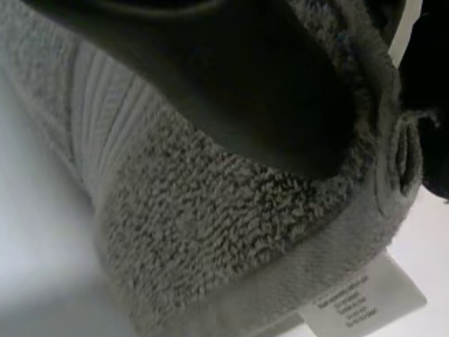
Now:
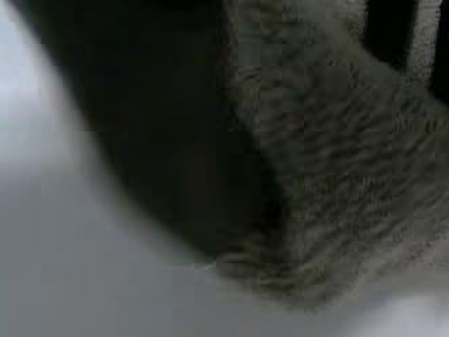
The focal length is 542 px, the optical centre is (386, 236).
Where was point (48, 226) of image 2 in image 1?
out of view
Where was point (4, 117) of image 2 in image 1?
out of view
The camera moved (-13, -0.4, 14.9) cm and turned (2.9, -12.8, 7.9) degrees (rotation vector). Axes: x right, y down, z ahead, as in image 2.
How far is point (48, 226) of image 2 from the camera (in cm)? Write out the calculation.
Match in image 1: out of view, so can't triangulate
Depth by eye ≈ 11.1 cm
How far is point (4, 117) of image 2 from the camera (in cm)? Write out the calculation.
Match in image 1: out of view, so can't triangulate
Depth by eye ≈ 12.2 cm
